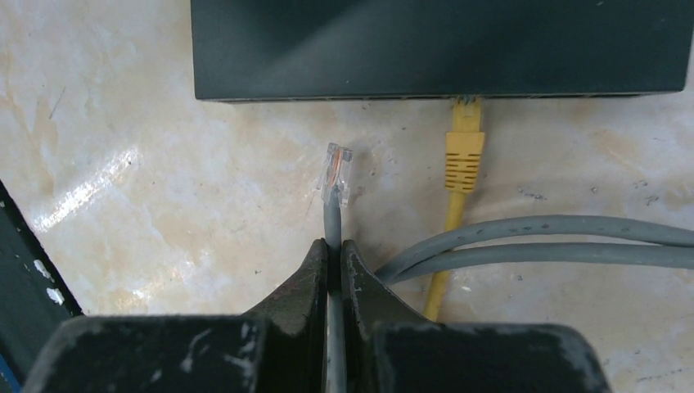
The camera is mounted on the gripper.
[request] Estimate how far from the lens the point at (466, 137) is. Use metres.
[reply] 0.123 m
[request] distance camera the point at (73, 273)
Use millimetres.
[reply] 192 mm
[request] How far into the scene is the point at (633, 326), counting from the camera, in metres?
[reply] 0.137 m
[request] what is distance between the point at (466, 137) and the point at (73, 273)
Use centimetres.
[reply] 21.3 cm
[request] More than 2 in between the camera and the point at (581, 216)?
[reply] Yep
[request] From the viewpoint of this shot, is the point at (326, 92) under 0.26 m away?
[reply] Yep
